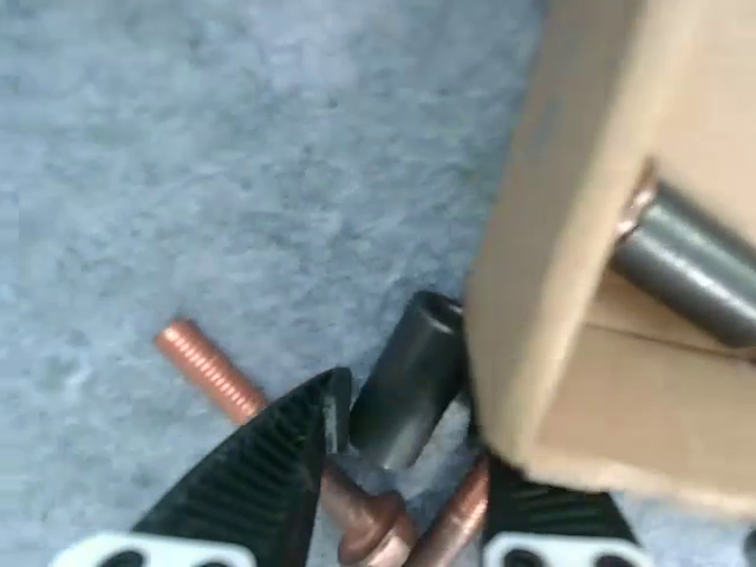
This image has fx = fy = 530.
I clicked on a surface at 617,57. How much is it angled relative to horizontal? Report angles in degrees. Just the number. 90
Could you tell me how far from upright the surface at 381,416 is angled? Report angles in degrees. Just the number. 62
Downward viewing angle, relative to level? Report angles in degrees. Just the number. 70
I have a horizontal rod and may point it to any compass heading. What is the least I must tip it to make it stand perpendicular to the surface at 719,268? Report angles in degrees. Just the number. 87
